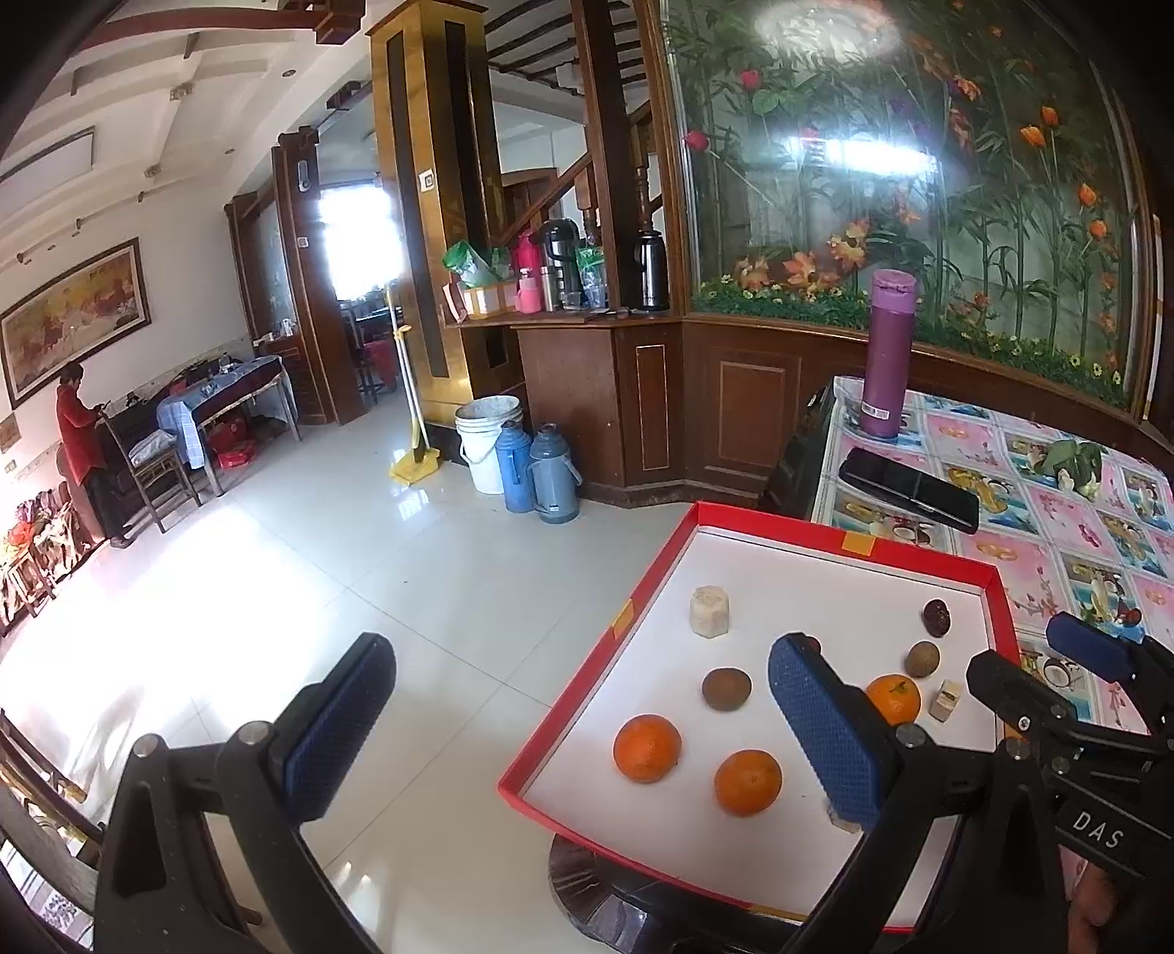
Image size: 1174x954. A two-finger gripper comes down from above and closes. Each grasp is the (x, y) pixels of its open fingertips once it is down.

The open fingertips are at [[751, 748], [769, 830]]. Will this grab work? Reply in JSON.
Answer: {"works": true}

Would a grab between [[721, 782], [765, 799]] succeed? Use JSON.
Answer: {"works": false, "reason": "too_narrow"}

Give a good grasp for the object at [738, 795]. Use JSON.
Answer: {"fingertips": [[695, 769], [792, 810]]}

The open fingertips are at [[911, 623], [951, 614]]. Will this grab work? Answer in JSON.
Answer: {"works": true}

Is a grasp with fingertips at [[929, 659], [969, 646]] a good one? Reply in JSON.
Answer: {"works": false, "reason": "misses"}

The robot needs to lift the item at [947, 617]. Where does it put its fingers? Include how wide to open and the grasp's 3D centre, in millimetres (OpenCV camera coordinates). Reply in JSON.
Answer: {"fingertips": [[914, 627], [952, 619]], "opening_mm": 38, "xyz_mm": [244, 81, 232]}

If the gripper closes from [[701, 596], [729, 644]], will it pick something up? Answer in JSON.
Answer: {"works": true}

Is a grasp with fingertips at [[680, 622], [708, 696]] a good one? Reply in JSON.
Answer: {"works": false, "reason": "finger_hits_object"}

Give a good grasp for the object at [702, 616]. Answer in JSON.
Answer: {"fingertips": [[672, 617], [742, 625]]}

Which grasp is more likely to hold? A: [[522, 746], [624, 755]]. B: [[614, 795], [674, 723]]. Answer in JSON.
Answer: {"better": "B", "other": "finger_hits_object"}

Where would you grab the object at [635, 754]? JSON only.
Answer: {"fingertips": [[594, 757], [700, 756]]}

